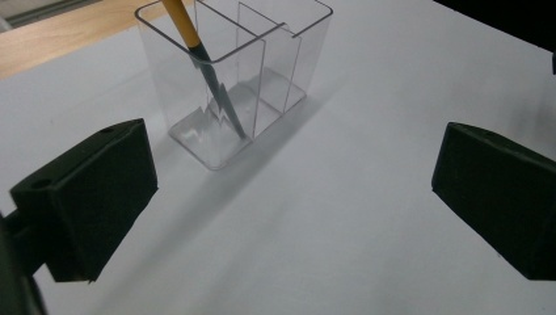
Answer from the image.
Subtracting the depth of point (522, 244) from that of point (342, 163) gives 7.0 in.
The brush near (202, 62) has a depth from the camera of 5.4 in.
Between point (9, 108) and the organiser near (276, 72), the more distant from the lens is point (9, 108).
